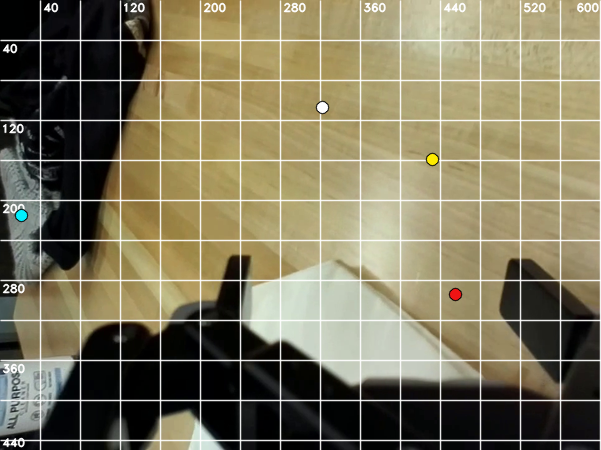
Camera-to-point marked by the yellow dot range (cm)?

20.9cm

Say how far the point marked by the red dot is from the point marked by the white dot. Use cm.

13.2cm

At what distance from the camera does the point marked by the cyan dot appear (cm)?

60.8cm

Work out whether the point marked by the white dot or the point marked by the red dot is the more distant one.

The point marked by the white dot

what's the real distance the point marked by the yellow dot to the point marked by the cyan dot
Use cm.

58.9cm

